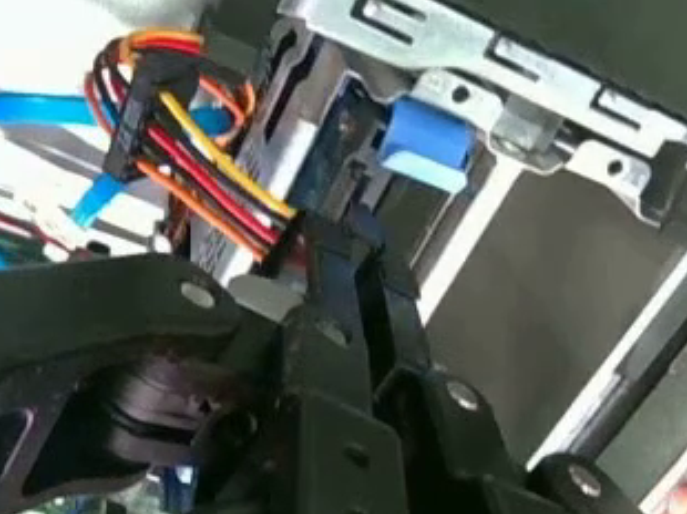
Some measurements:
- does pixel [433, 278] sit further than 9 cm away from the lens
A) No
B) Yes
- B
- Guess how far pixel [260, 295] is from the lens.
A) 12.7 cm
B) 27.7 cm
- A
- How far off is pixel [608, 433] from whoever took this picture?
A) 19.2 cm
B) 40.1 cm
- A
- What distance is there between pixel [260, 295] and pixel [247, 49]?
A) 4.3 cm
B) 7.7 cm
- A
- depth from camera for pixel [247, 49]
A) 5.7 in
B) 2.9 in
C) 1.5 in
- A
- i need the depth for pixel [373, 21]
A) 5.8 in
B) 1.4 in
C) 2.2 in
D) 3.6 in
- A
